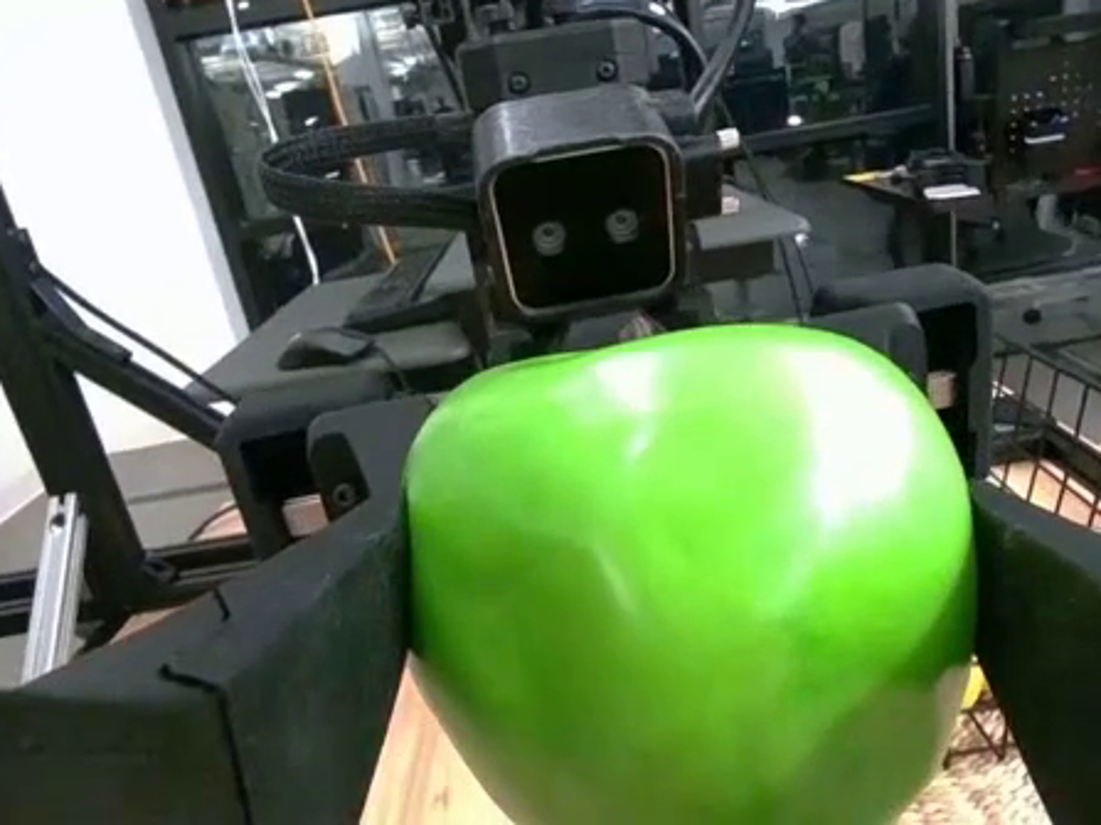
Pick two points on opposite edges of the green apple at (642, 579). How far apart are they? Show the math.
Actual size ≈ 6.5 cm
Opposite edges: (415, 588), (972, 567)
Apparent size = √((972 - 415)² + (588 - 567)²) = 557 px
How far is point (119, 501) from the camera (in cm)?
60.2
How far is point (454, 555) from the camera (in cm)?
9.1
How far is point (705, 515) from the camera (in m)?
0.083
